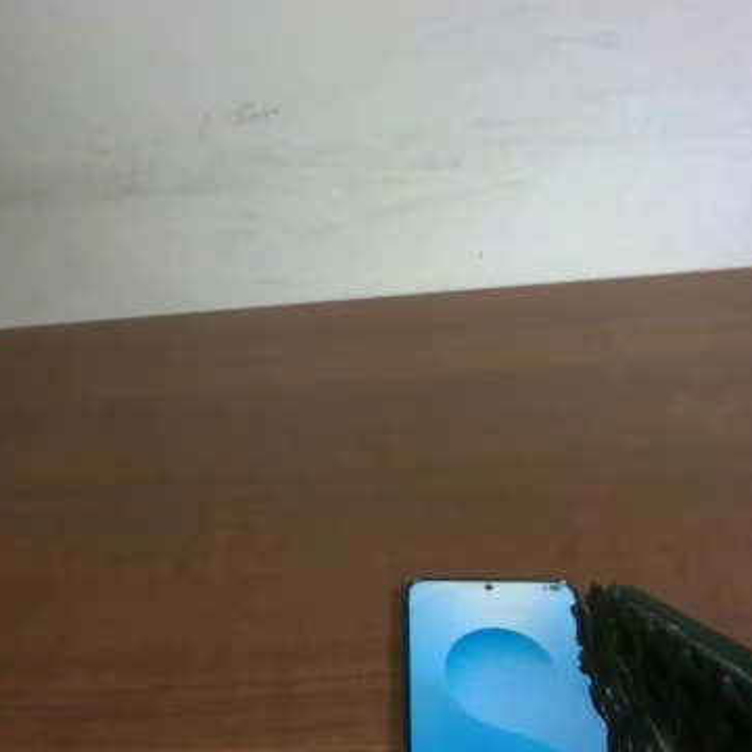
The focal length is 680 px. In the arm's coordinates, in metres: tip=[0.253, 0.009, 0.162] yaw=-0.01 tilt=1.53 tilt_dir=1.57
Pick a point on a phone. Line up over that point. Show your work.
Phone: pixel (502, 669)
Going straight down, the gripper lands: below the image
Offset right in the image ≈ 0.070 m
Offset up in the image ≈ 0.119 m
Image right, in the arm's axes = (cos(yaw), sin(yaw)) = (cos(-0.01), sin(-0.01)) = (1.000, -0.010)
Image up, in the arm's axes = (-sin(yaw), cos(yaw)) = (0.010, 1.000)
Move = offset right × image right + offset up × image up = 0.070 × (1.000, -0.010) + 0.119 × (0.010, 1.000) = (0.071, 0.118) m
New position = tip + move = (0.253, 0.009) + (0.071, 0.118) = (0.324, 0.127) m
Distance to move = √(0.071² + 0.118²) = 0.138 m
Lined up before the move (within 0.02 m)? 0.138 ≥ 0.02, so no
